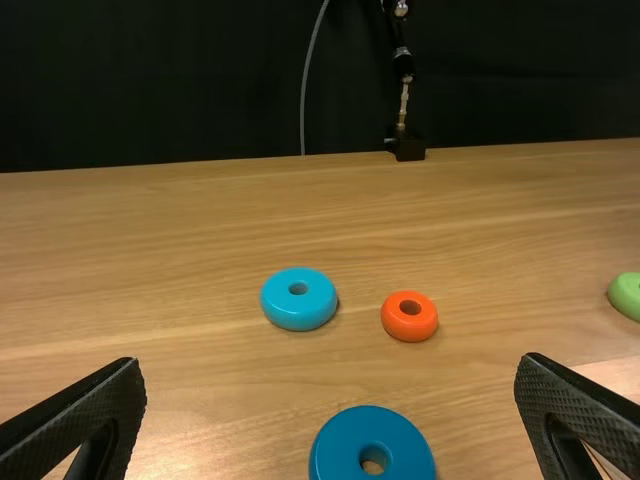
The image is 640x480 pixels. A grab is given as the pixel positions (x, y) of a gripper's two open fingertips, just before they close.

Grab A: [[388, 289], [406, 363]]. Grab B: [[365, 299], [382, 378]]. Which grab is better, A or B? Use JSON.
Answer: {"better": "A", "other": "slips"}

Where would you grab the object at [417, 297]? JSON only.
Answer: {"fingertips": [[366, 313], [450, 332]]}

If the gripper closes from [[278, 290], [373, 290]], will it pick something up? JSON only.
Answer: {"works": false, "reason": "finger_hits_object"}

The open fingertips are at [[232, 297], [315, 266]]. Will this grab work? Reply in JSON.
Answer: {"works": false, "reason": "slips"}

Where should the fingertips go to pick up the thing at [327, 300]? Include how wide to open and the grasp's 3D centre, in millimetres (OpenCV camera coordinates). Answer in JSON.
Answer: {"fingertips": [[248, 306], [349, 303]], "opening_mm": 81, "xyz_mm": [-20, 54, 318]}

